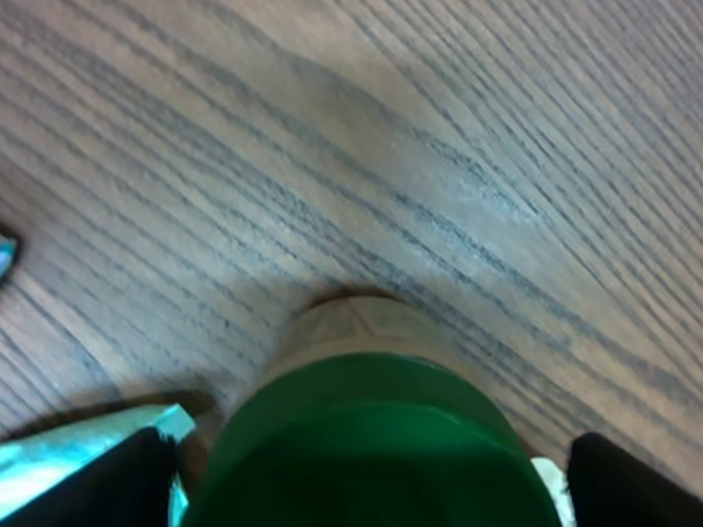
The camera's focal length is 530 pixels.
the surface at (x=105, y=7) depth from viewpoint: 6.0 in
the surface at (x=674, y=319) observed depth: 6.4 in
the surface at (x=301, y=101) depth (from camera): 6.1 in
